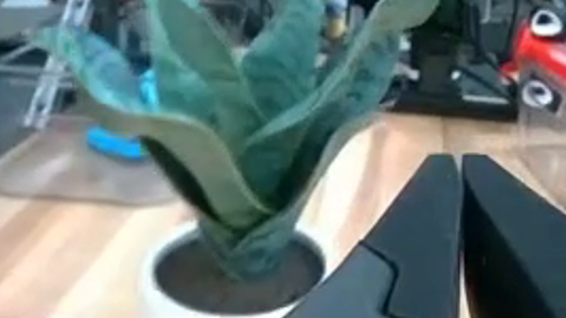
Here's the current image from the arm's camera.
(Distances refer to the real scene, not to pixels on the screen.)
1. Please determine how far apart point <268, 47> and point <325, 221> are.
25.4 centimetres.
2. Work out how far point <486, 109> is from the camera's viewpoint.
71.3 centimetres.
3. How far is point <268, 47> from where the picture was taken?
29.7 centimetres.
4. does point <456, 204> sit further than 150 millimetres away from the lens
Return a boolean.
False
